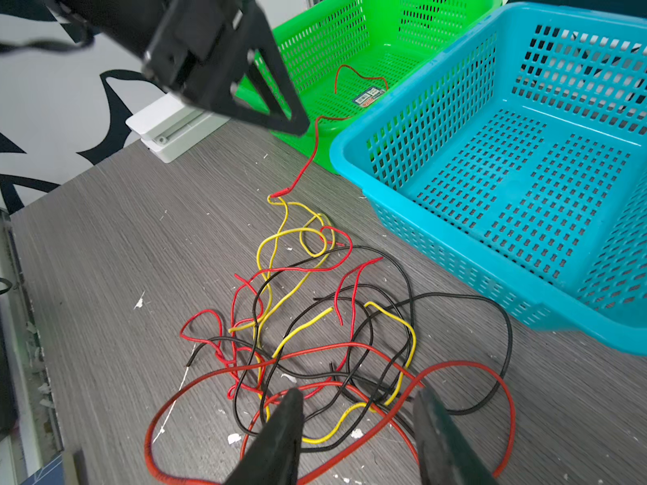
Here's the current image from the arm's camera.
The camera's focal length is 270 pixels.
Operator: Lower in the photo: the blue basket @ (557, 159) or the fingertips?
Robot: The fingertips are lower in the photo.
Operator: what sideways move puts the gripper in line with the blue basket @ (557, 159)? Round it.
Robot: Estimate: 23 centimeters to the right.
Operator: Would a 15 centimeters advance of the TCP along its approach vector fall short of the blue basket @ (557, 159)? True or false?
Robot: True
